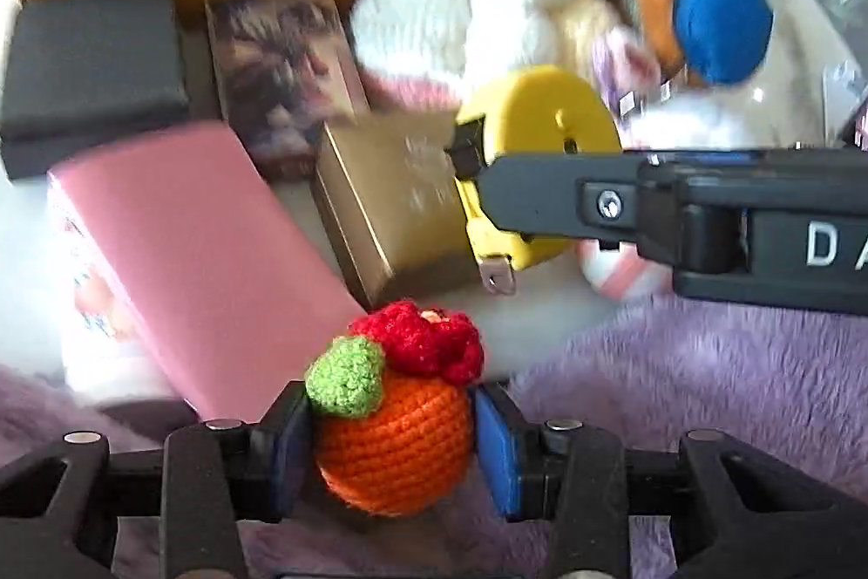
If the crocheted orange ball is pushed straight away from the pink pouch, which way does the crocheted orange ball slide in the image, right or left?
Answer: right
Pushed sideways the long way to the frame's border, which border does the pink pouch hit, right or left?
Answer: right
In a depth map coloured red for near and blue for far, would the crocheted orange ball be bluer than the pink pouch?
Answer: no
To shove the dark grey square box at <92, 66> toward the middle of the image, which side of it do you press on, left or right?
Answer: left
